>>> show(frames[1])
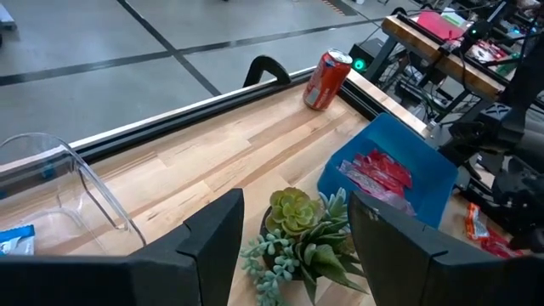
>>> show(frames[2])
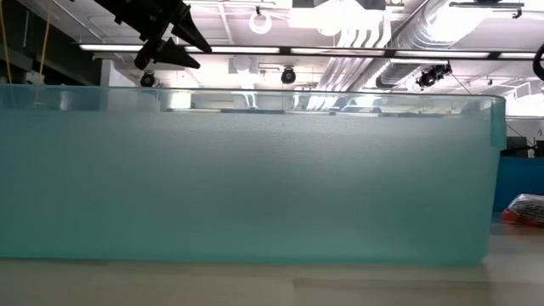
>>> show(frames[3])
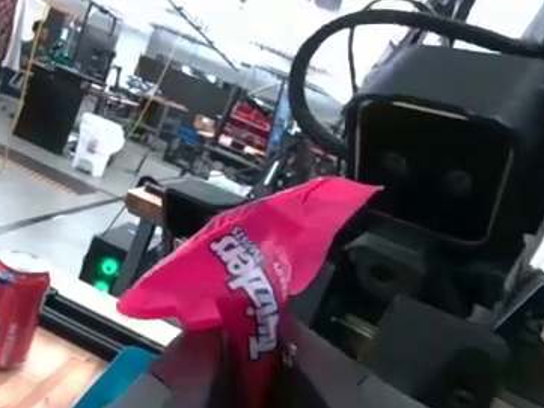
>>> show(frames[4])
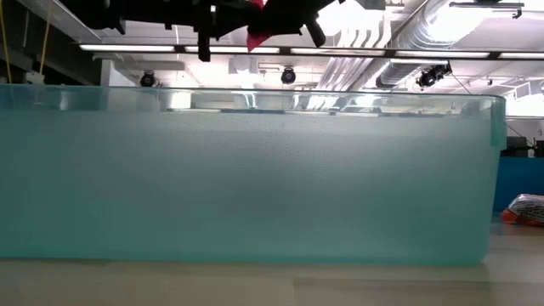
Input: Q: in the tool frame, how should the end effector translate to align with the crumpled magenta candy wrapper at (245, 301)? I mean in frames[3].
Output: Adjust 0.1 in left and 0.7 in up.
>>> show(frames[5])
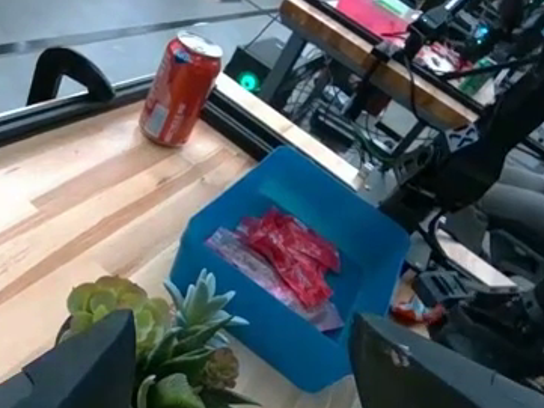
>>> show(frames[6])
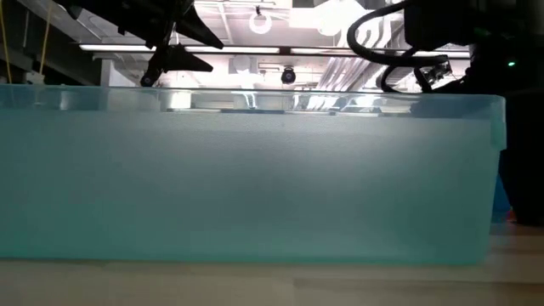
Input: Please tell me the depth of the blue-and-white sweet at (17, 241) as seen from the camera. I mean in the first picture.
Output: 10.4 in.
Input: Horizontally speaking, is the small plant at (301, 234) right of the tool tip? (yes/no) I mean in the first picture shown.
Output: yes
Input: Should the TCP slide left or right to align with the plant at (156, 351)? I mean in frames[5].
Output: For the plant at (156, 351), it's left.
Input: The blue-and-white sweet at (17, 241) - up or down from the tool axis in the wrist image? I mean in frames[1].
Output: I'd say down.
